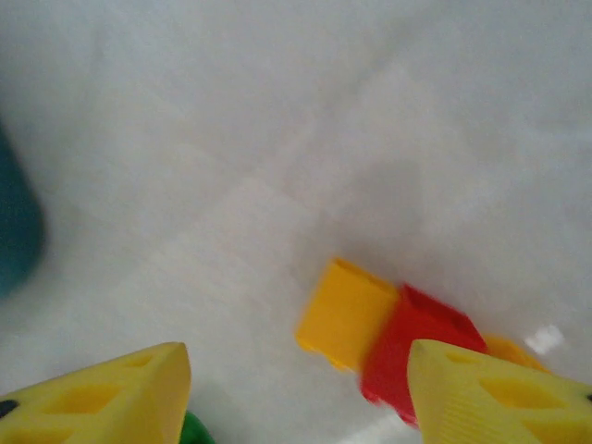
Find the left/right offset of the orange lego relative to the tips of the gripper. Answer in mm. right by 21 millimeters
Along the approach direction, how far is the orange lego past the fingertips? Answer in mm. approximately 52 millimeters
